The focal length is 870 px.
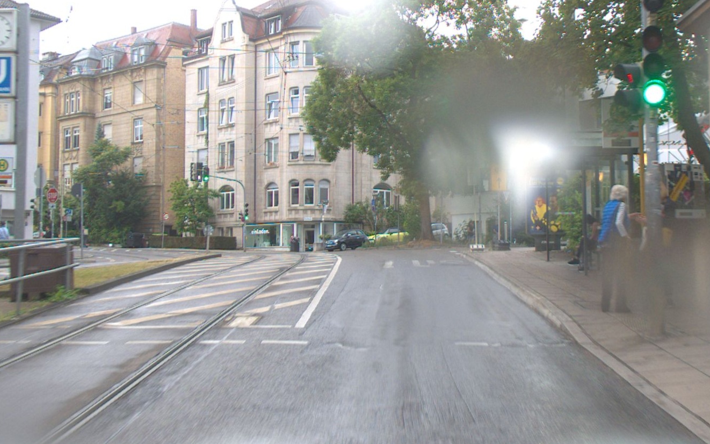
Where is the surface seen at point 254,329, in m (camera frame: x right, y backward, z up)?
(-1.26, -11.12, -1.29)

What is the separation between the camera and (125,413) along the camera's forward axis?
23.0 feet

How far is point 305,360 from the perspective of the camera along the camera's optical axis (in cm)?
901

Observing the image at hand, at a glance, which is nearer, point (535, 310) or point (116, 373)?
point (116, 373)

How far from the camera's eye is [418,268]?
2070cm

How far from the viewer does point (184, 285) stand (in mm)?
17032

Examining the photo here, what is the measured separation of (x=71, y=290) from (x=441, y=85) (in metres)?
33.6

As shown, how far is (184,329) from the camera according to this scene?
11.3 metres

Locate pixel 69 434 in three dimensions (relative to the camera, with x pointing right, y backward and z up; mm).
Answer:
(-2085, -6532, -1471)

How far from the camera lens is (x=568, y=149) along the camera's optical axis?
672 inches

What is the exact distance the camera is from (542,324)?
11.1 metres

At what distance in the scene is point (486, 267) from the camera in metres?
20.3

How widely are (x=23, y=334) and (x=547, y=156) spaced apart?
37.2ft

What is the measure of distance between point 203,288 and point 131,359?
6993 mm

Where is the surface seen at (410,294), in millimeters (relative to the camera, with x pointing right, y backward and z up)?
(944, -14745, -1169)

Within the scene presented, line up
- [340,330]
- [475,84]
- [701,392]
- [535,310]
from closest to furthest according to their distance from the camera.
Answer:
[701,392] → [340,330] → [535,310] → [475,84]

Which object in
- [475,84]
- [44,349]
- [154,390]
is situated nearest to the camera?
[154,390]

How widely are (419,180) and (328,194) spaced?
65.3 feet

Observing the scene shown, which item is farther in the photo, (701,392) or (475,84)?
(475,84)

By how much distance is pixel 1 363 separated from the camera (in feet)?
30.2

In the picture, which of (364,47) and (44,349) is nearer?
(44,349)

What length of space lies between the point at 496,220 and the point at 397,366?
136ft

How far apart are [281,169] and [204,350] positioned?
212 ft
